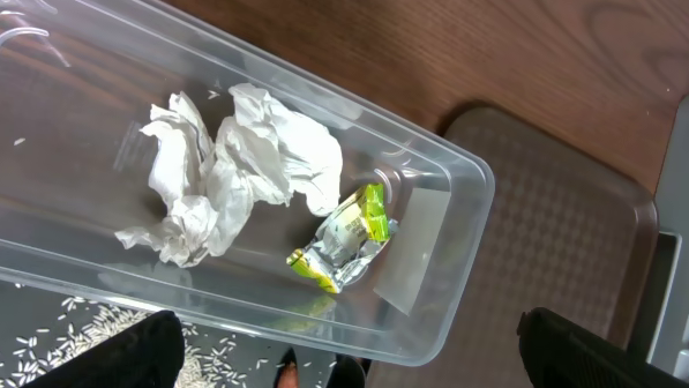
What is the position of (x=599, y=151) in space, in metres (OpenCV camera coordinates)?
(0.272, -0.045, 0.394)

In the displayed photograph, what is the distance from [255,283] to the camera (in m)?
0.279

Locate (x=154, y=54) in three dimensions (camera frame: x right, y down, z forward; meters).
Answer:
(-0.128, -0.093, 0.251)

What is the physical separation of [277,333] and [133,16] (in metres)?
0.170

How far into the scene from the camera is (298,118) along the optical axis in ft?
0.793

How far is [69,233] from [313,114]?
17.5cm

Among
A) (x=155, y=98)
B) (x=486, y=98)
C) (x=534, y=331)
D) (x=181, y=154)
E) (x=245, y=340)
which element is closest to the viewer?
(x=534, y=331)

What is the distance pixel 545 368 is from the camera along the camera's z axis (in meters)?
0.079

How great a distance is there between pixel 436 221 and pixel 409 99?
0.112 m

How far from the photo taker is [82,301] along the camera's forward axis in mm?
243

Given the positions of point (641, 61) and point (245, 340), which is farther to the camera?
point (641, 61)

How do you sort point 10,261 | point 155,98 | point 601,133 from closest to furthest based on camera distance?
point 10,261
point 155,98
point 601,133

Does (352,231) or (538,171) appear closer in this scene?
(352,231)

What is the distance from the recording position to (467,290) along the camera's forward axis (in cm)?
34.5

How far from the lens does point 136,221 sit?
0.832 feet

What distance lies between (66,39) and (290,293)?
8.80 inches

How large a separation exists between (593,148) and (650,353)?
0.742 ft

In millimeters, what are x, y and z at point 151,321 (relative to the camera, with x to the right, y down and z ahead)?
(-43, 28, 83)

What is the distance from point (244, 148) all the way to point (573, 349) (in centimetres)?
18.6

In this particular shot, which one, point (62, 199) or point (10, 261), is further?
point (62, 199)

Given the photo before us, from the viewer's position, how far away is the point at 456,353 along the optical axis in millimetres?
344

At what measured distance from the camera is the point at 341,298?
303 mm

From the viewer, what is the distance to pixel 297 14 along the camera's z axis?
0.282 metres
